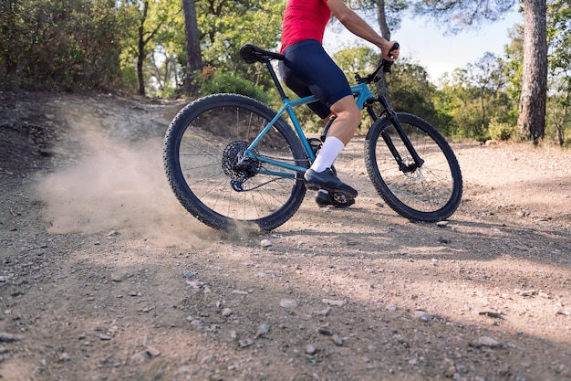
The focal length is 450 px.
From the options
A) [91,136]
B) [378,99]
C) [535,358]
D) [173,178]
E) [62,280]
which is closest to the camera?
[535,358]

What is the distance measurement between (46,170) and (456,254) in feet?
15.5

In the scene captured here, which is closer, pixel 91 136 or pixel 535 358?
pixel 535 358

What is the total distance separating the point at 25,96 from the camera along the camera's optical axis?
7168 millimetres

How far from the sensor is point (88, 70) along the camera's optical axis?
883 cm

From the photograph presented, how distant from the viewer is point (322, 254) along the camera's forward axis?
3037 mm

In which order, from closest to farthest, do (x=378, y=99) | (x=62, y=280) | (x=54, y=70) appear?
(x=62, y=280) < (x=378, y=99) < (x=54, y=70)

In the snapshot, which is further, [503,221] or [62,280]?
[503,221]

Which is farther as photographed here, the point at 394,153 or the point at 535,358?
the point at 394,153

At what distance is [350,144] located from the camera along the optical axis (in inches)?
438

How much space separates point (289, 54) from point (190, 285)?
189cm

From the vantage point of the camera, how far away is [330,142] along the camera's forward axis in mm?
3395

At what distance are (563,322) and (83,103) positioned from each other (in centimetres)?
779

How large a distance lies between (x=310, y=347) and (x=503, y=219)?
11.0ft

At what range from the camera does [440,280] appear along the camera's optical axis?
2652mm

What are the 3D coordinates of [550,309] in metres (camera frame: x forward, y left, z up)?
(2.32, -1.38, -0.62)

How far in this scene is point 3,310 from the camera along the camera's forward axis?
2133mm

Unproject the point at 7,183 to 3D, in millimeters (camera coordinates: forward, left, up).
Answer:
(4750, 2949, 77)

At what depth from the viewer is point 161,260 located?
279cm

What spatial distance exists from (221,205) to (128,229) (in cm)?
89

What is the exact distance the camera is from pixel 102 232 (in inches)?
131

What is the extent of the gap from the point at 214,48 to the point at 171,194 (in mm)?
13546

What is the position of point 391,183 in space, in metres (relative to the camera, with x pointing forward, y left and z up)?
(5.51, -1.31, 0.09)
